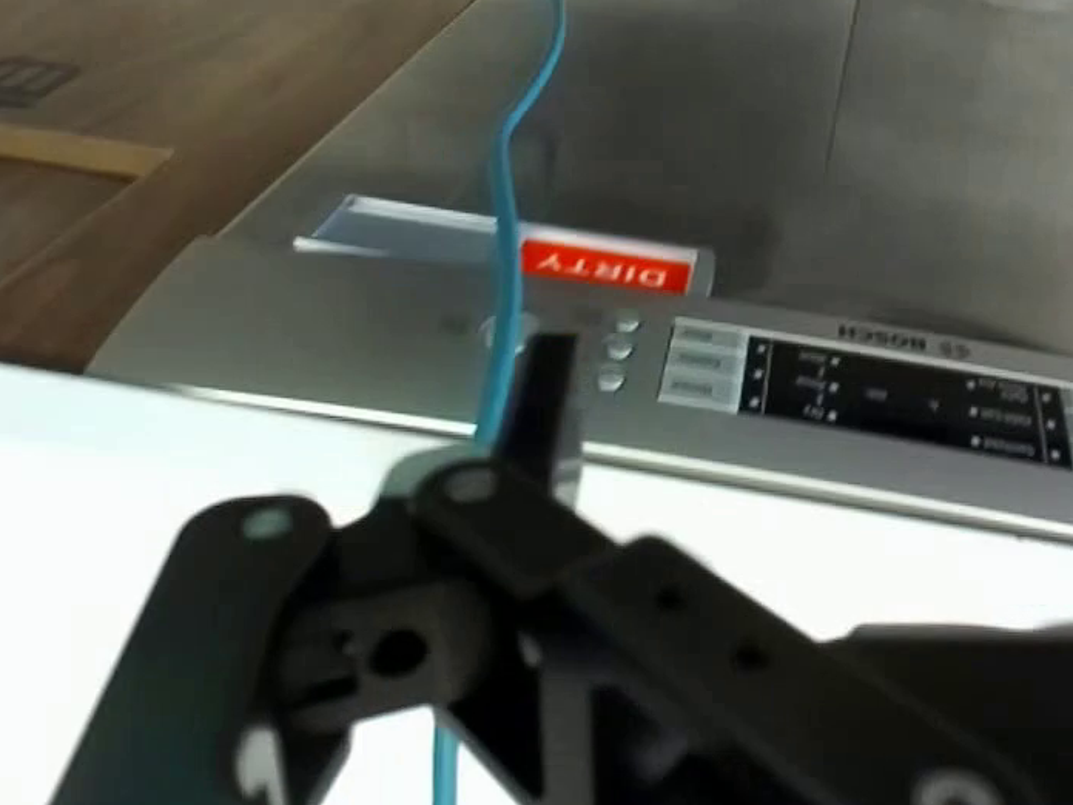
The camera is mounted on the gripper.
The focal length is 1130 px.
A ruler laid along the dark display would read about 11.3 cm.
